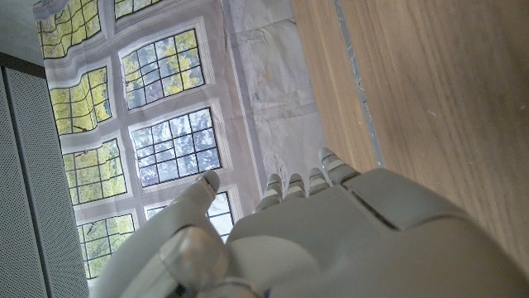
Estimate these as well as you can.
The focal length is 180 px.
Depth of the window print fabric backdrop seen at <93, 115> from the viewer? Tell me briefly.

Estimated at 655 mm.

